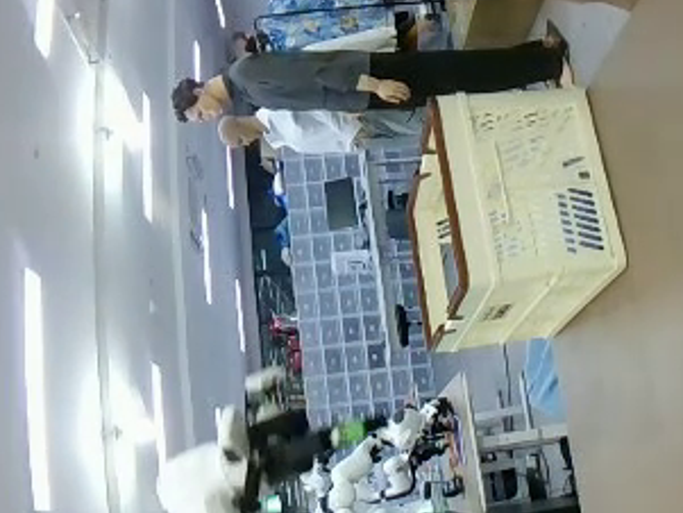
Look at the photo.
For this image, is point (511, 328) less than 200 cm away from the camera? Yes
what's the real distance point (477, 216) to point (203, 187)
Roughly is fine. Straight line: 5.09 m.
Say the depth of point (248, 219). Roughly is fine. Maybe 5.97 m.
